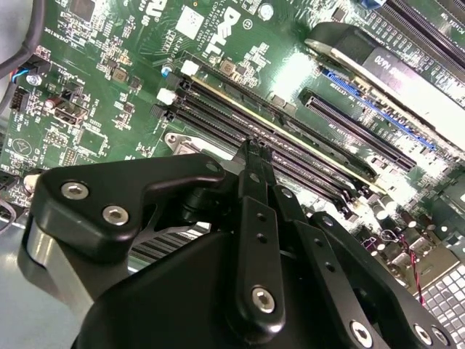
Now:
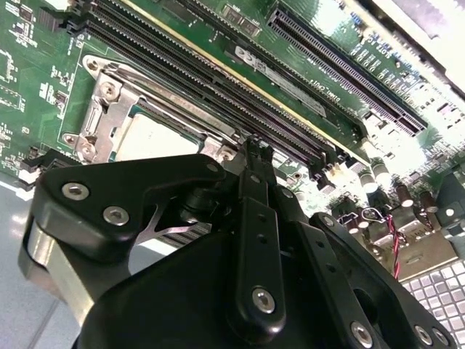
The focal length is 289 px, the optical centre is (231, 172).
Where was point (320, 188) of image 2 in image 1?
[347, 218]
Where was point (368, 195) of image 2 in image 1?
[380, 222]
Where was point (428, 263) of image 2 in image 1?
[438, 271]
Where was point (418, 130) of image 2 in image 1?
[411, 167]
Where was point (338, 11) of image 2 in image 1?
[348, 94]
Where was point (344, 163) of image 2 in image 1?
[362, 196]
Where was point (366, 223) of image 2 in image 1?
[383, 245]
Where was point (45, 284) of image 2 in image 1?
on the gripper
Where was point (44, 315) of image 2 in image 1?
out of view
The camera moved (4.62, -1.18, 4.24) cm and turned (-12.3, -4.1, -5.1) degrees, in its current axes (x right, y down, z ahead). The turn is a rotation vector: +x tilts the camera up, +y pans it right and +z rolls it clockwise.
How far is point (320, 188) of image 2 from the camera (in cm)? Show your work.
Match in image 1: (347, 218)
Lens distortion: small
Corrected for the turn = (347, 218) rotated by (12.3, 4.1, 5.1) degrees = (368, 167)
Disparity in x = 368 - 320 = 48 px
Pixels from centre = 368 - 231 = 137 px
Depth = (focal length * move right - pixels from centre * move ahead) / disparity = (289 * 4.62 - 137 * 4.24) / 48 = (1335.18 - 580.88) / 48 = 754.3 / 48 = 15.7 cm
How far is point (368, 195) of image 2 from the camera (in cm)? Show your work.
Match in image 1: (380, 222)
Lens distortion: small
Corrected for the turn = (380, 222) rotated by (12.3, 4.1, 5.1) degrees = (402, 174)
Disparity in x = 402 - 368 = 34 px
Pixels from centre = 402 - 231 = 171 px
Depth = (focal length * move right - pixels from centre * move ahead) / disparity = (289 * 4.62 - 171 * 4.24) / 34 = (1335.18 - 725.04) / 34 = 610.14 / 34 = 17.9 cm
